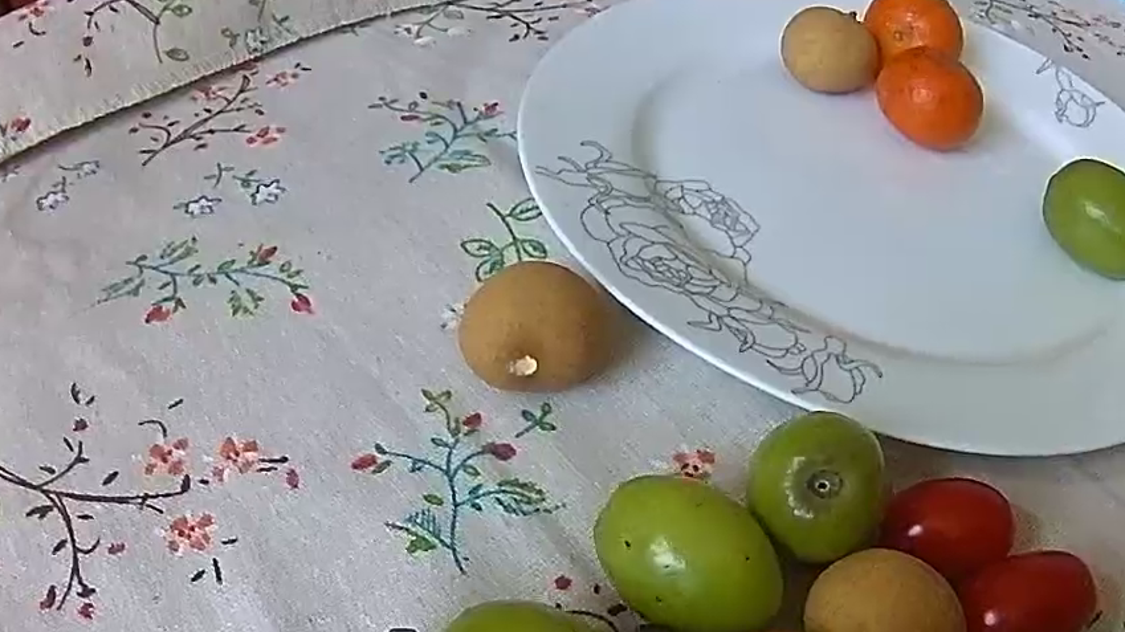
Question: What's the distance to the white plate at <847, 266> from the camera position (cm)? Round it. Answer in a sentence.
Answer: In camera coordinates, the white plate at <847, 266> has a depth of 23 centimeters.

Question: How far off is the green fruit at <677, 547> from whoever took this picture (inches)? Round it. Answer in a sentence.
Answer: The z-distance from the camera to the green fruit at <677, 547> is 7 inches.

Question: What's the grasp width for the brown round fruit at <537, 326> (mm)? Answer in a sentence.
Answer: The physical width of the brown round fruit at <537, 326> comes out to 32 millimeters.

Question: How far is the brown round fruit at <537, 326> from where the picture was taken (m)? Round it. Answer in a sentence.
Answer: From where the picture was taken, the brown round fruit at <537, 326> is about 0.20 meters away.

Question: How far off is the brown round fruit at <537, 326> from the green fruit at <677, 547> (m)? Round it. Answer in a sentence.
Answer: The green fruit at <677, 547> and the brown round fruit at <537, 326> are 0.06 meters apart.

